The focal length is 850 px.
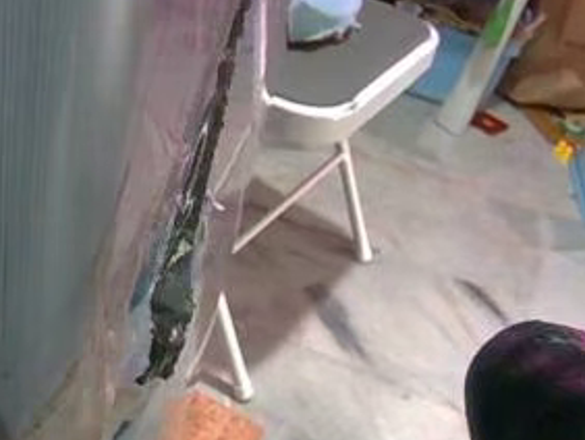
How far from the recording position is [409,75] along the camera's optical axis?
111.3 centimetres

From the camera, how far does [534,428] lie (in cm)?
9.1

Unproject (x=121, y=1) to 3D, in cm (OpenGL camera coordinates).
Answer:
(-1.6, 2.0, -8.0)

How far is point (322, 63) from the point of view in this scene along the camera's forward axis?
1031 mm

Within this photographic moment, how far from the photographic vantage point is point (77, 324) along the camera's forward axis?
0.321ft

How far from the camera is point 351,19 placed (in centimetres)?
108.7

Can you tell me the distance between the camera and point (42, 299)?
0.09 meters

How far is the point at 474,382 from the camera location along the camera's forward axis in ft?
0.35

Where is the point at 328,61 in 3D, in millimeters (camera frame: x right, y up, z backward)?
(39, 183, -1039)

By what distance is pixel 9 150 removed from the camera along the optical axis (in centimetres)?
8.2

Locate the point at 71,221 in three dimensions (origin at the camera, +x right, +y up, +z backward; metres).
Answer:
(-0.023, 0.000, -0.089)

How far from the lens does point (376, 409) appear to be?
1.18 m

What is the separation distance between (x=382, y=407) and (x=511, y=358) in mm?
1115
